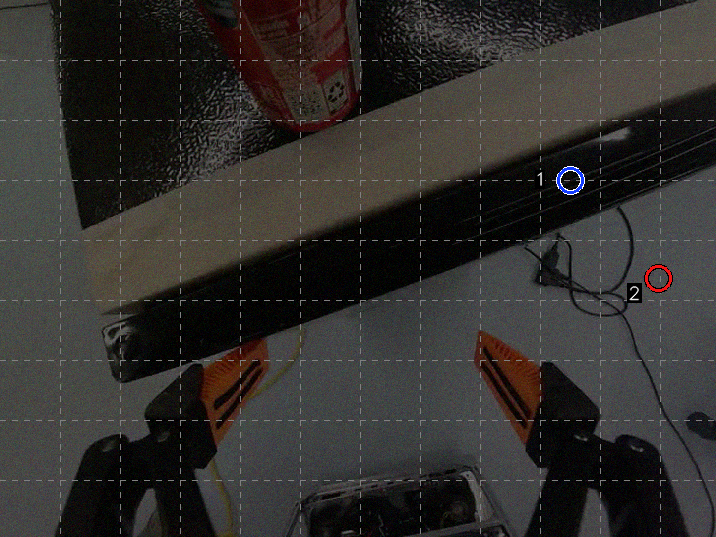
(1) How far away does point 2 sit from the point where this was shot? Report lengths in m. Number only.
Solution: 0.885
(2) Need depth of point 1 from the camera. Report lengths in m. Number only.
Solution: 0.140
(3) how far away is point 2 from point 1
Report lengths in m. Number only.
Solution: 1.155
